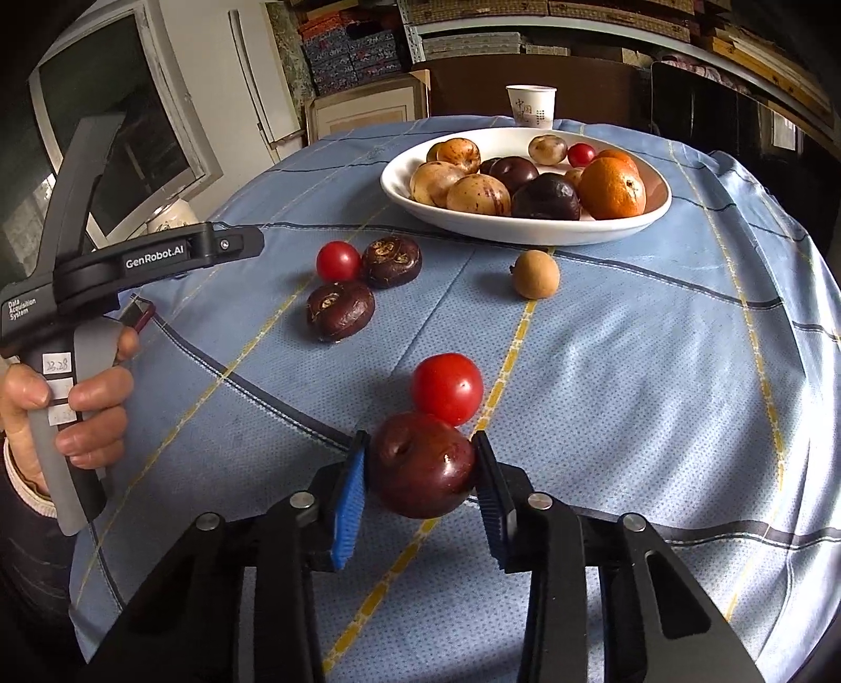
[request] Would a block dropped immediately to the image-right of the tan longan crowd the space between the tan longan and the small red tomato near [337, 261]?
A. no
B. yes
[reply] A
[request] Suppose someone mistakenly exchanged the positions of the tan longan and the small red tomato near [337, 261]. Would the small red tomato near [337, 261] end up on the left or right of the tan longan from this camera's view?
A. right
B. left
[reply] A
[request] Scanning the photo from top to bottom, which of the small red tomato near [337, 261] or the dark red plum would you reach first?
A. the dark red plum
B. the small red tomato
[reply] B
